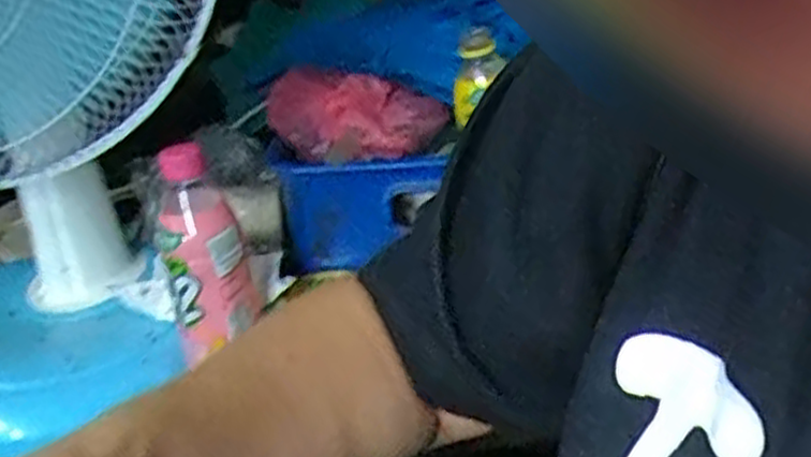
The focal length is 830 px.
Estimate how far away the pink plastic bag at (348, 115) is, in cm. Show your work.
Edge pixels: (267, 98), (450, 120)
Real size ≈ 16.9 cm
Size in pixels = √((450 - 267)² + (120 - 98)²) = 184 px
Distance from the camera = focal length · real size / size in pixels = 830 · 16.9 / 184 = 76.2 cm
